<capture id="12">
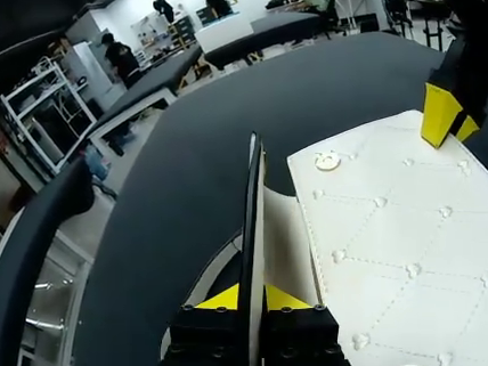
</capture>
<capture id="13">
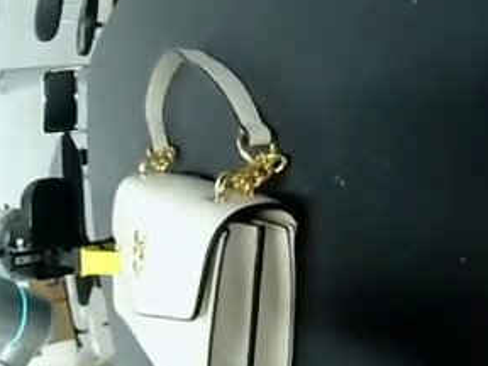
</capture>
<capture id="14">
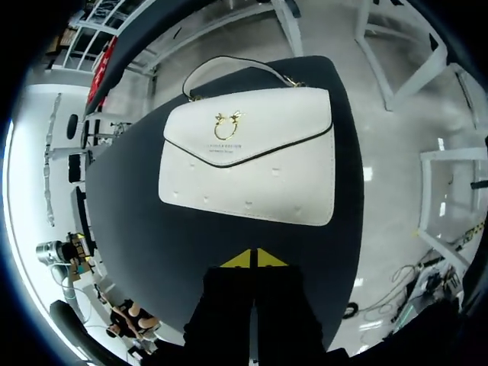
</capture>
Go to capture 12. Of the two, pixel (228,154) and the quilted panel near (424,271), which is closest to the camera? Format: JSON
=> {"value": "quilted panel near (424,271)"}
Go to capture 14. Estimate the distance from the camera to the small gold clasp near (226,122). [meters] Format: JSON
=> {"value_m": 0.142}
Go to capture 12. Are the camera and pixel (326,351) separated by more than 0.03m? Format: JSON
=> {"value": true}
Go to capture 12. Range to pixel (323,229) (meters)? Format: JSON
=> {"value_m": 0.141}
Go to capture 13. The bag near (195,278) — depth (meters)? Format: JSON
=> {"value_m": 0.160}
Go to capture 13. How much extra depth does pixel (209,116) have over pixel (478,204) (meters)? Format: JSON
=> {"value_m": 0.155}
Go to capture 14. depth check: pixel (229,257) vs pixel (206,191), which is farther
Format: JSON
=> {"value": "pixel (229,257)"}
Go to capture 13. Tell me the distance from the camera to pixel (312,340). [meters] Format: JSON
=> {"value_m": 0.174}
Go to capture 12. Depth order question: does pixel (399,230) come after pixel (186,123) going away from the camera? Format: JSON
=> {"value": false}
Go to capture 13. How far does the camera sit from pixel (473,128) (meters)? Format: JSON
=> {"value_m": 0.105}
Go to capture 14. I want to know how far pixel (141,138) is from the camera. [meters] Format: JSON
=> {"value_m": 0.285}
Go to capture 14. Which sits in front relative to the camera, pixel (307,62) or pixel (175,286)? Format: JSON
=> {"value": "pixel (307,62)"}
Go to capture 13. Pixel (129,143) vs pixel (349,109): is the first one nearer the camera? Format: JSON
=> {"value": false}
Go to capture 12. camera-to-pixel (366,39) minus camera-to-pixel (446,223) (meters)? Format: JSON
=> {"value_m": 0.413}
